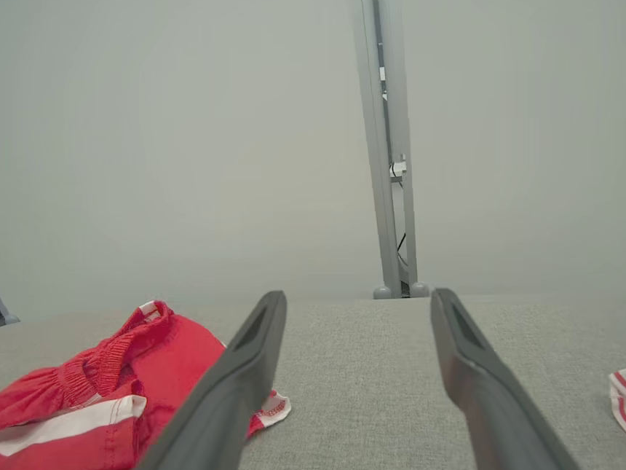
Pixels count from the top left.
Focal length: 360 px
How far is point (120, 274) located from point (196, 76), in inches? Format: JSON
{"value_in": 19.2}
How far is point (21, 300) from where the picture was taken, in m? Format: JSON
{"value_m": 0.982}
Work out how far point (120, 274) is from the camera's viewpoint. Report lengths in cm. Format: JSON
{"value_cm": 87.8}
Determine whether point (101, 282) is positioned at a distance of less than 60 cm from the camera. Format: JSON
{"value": false}
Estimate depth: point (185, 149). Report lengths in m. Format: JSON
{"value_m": 0.734}
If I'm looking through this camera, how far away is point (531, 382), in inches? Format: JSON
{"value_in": 10.2}
